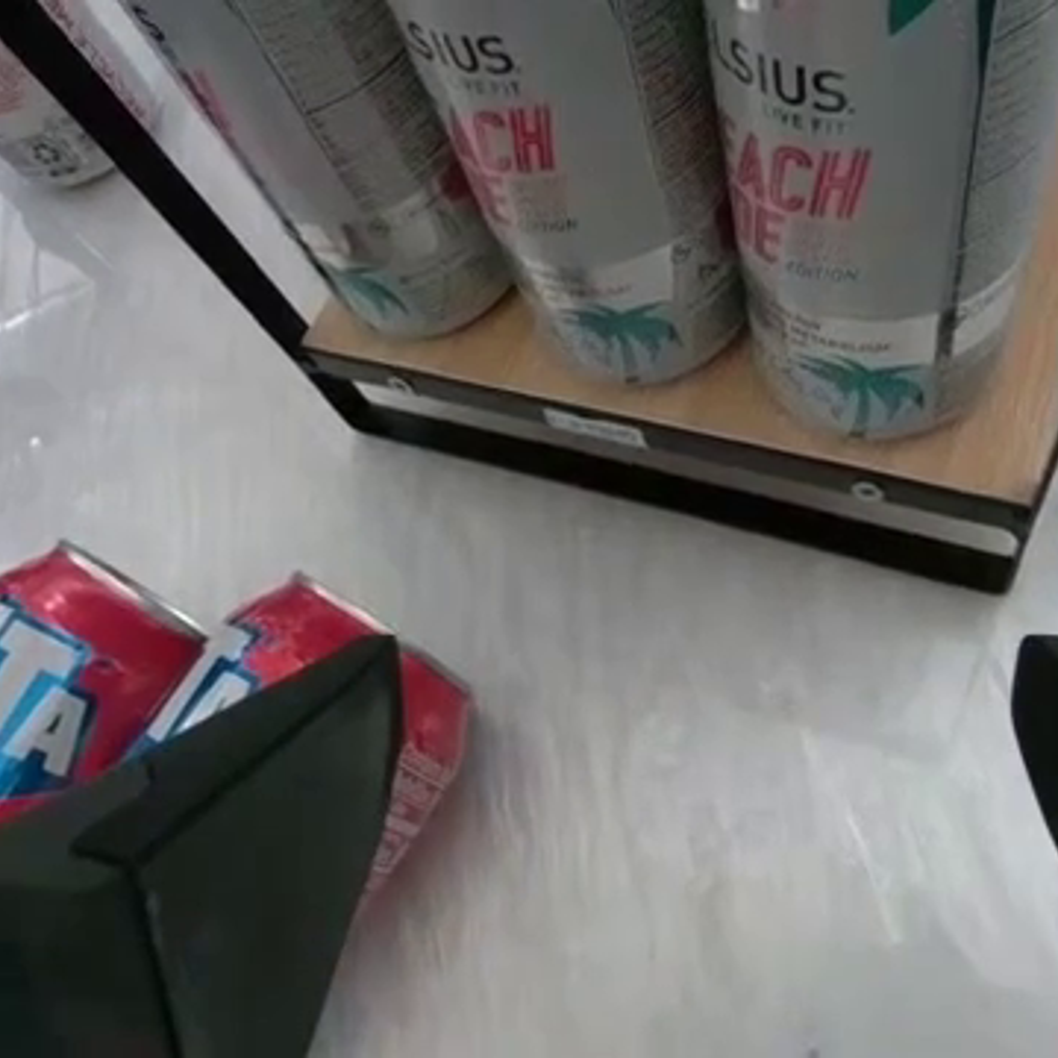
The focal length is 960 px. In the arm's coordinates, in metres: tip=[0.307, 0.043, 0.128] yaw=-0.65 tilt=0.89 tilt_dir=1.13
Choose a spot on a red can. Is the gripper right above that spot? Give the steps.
Red can: pixel (27, 700)
Spot straight below the gripper: (819, 868)
Gap right in the picture ≈ -0.166 m
Gap up in the picture ≈ 0.031 m
Picture right, in the arm's axes = (cos(yaw), sin(yaw)) = (cos(-0.65), sin(-0.65)) = (0.796, -0.605)
Picture up, in the arm's axes = (-sin(yaw), cos(yaw)) = (0.605, 0.796)
Move = gap right × picture right + gap up × picture up = -0.166 × (0.796, -0.605) + 0.031 × (0.605, 0.796) = (-0.113, 0.125) m
Goal = tip + move = (0.307, 0.043) + (-0.113, 0.125) = (0.194, 0.168) m
Distance to move = √((-0.113)² + 0.125²) = 0.169 m
Lined up (within 0.02 m)? 0.169 ≥ 0.02, so no
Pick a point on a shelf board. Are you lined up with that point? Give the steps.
Shelf board: pixel (980, 456)
Spot straight below the gripper: (819, 868)
Gap right in the picture ≈ 0.046 m
Gap up in the picture ≈ 0.078 m
Picture right, in the arm's axes = (cos(yaw), sin(yaw)) = (cos(-0.65), sin(-0.65)) = (0.796, -0.605)
Picture up, in the arm's axes = (-sin(yaw), cos(yaw)) = (0.605, 0.796)
Move = gap right × picture right + gap up × picture up = 0.046 × (0.796, -0.605) + 0.078 × (0.605, 0.796) = (0.084, 0.034) m
Goal = tip + move = (0.307, 0.043) + (0.084, 0.034) = (0.391, 0.077) m
Distance to move = √(0.084² + 0.034²) = 0.091 m
Lined up (within 0.02 m)? 0.091 ≥ 0.02, so no
